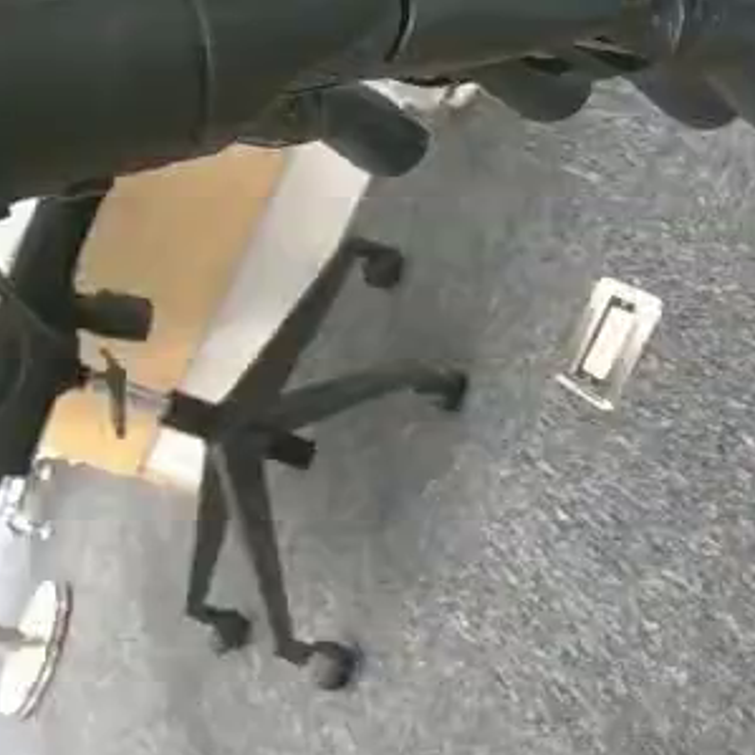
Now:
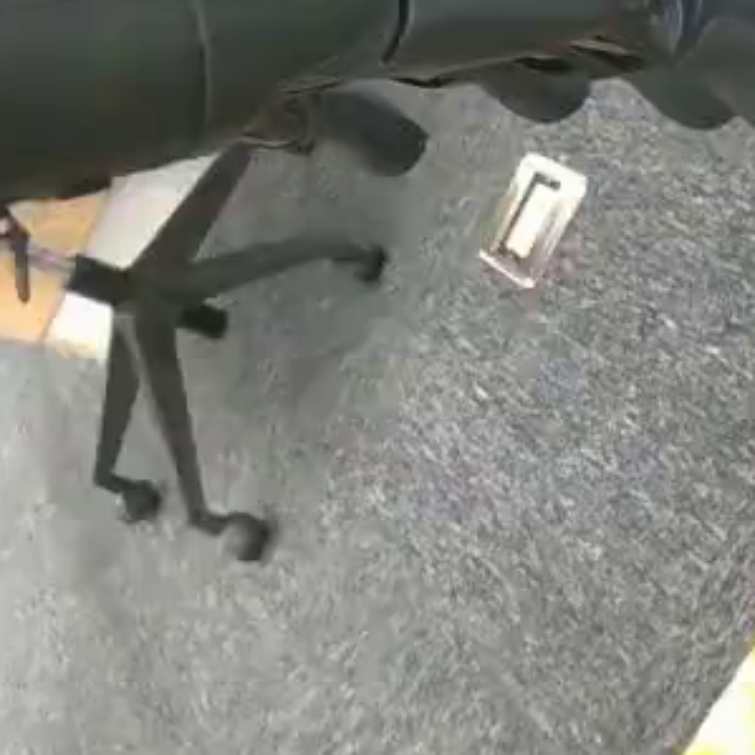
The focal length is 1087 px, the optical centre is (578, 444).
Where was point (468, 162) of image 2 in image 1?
[546, 289]
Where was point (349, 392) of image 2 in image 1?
[432, 518]
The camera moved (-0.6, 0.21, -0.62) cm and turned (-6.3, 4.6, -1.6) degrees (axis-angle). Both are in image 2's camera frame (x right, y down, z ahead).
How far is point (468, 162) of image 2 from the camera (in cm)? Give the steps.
Match in image 1: (546, 289)
Lens distortion: small
With the camera's turn undone = (546, 289) rotated by (6.3, -4.6, 1.6) degrees = (463, 161)
Parallax in x = 463 - 468 = -5 px, too small to triangulate
Depth by eye ≈ 117.9 cm
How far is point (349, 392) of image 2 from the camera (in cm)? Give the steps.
Match in image 1: (432, 518)
Lens distortion: small
With the camera's turn undone = (432, 518) rotated by (6.3, -4.6, 1.6) degrees = (342, 393)
Parallax in x = 342 - 349 = -7 px, too small to triangulate
Depth by eye ≈ 124.7 cm
